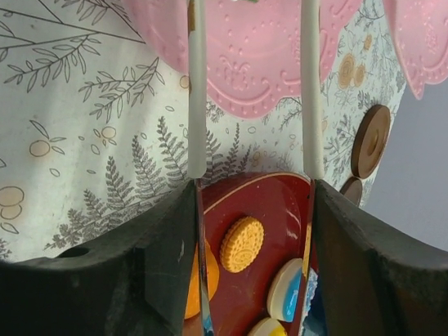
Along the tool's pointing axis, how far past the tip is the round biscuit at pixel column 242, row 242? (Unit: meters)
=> 0.04 meters
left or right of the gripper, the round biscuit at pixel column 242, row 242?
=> left
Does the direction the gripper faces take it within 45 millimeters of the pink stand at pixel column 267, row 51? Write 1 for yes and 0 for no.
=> 1
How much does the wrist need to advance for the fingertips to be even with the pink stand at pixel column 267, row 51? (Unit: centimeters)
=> 14 centimeters
